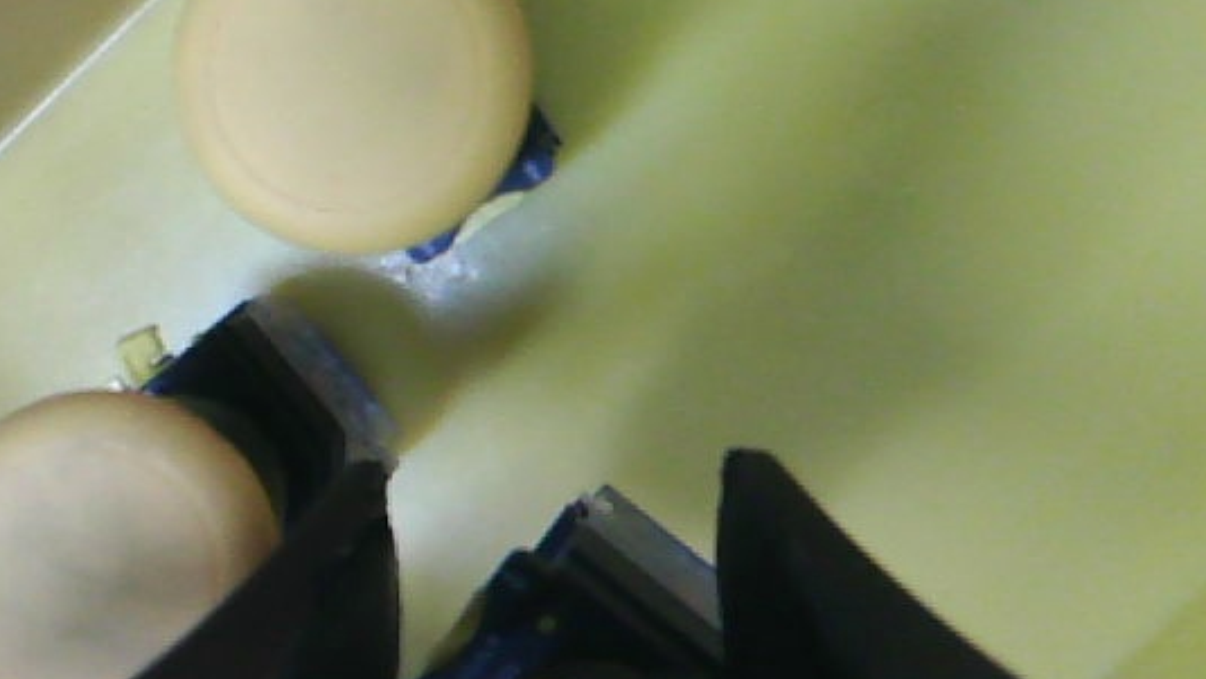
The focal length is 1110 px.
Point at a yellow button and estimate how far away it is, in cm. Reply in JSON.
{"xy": [350, 59], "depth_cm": 12.2}
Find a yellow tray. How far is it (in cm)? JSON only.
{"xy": [902, 10], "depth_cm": 18.9}
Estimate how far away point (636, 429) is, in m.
0.196
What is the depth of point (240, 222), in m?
0.195
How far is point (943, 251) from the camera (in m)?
0.192
